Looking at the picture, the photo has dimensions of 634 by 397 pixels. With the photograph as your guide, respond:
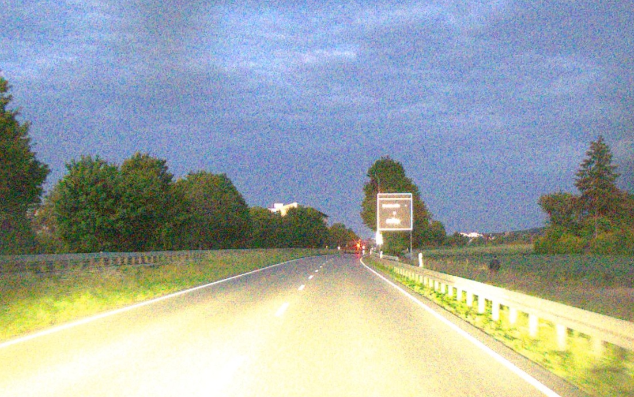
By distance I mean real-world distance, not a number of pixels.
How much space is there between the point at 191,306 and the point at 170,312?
7.23 ft

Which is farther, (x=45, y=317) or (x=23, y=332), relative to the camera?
(x=45, y=317)

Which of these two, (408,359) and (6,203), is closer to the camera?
(408,359)

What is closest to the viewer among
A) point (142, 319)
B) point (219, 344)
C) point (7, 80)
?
point (219, 344)

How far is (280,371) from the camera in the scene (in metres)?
11.2

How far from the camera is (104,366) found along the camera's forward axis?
458 inches

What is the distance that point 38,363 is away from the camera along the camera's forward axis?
11758 mm

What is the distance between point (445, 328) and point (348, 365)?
588cm

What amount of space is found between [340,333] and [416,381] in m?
5.56

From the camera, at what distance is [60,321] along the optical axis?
704 inches

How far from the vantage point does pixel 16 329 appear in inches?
610

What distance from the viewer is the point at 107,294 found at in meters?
23.8

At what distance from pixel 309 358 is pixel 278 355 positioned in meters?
0.56

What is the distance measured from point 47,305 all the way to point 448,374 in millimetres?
10742

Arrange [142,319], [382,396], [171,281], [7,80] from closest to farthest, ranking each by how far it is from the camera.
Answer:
1. [382,396]
2. [142,319]
3. [171,281]
4. [7,80]

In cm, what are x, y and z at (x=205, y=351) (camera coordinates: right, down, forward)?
(-160, 209, 1334)

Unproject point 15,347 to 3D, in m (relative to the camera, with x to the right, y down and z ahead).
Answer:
(-4.32, 2.03, 13.49)

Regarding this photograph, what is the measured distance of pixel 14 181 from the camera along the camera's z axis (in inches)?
2254

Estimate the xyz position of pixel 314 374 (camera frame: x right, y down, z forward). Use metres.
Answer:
(-0.03, 1.99, 10.96)

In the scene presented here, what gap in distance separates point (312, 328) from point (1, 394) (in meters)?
8.43

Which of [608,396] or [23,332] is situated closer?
[608,396]

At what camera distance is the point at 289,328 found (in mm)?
17111

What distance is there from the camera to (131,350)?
13.3m
